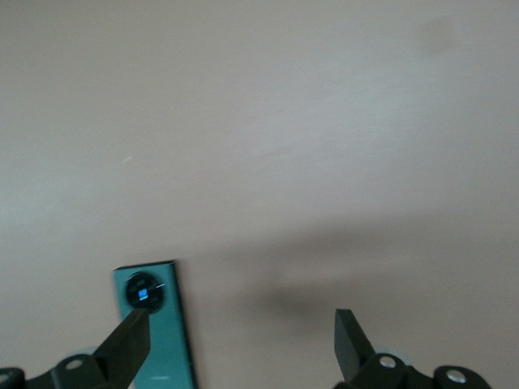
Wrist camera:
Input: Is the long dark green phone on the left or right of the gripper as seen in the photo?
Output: left
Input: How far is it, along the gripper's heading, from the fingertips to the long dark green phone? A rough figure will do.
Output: 16 cm
